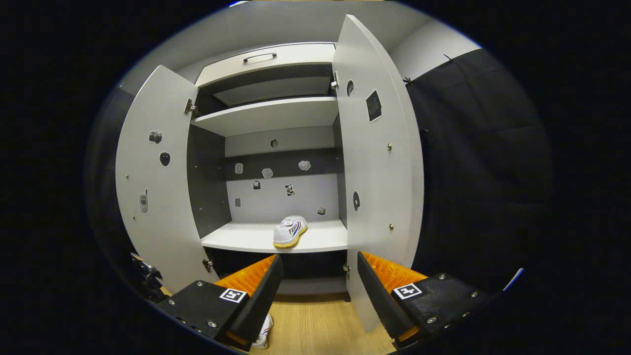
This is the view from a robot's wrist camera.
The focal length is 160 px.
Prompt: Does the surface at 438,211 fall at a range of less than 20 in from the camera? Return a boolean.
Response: False

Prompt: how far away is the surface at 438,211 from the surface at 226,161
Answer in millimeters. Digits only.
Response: 1333

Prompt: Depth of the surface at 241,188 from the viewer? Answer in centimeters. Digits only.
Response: 74.4

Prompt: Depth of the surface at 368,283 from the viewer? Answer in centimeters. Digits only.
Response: 10.4

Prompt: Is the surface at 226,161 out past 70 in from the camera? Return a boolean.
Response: False

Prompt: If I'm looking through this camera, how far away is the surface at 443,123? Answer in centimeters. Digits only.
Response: 71.0

